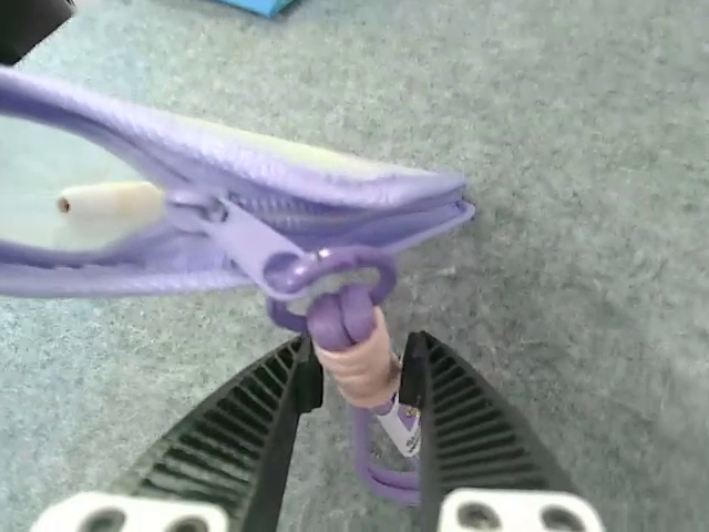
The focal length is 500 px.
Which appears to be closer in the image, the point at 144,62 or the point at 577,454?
the point at 577,454

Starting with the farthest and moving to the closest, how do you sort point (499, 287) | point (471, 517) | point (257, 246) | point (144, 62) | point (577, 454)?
point (144, 62) > point (499, 287) > point (577, 454) > point (257, 246) > point (471, 517)

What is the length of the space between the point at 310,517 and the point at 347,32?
323 mm

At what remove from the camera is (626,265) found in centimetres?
22.9

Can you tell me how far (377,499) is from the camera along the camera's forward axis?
0.204 meters

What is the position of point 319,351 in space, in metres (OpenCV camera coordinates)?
(-0.011, 0.020, 0.115)

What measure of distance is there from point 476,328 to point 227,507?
6.74 inches

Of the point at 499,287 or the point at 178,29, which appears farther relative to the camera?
the point at 178,29

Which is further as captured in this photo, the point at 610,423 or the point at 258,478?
the point at 610,423

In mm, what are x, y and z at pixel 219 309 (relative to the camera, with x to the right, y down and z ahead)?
(-79, 24, 272)

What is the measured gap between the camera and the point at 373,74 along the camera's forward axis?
341mm

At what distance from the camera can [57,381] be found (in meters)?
0.275

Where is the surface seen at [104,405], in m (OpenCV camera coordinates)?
(-0.135, 0.072, 0.260)

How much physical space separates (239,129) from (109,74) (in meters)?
0.169

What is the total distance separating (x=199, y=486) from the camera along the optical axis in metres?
0.080

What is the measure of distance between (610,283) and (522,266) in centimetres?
3.9

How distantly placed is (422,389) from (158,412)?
185mm

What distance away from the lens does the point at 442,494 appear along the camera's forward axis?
0.257 ft

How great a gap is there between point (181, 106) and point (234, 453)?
0.346 m

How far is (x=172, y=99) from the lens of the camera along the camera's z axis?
38.5 centimetres

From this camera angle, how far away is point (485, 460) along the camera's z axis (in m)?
0.086

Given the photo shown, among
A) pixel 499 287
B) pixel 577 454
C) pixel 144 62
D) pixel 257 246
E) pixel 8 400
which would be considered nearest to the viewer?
pixel 257 246

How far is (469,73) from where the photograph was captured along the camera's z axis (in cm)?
31.9
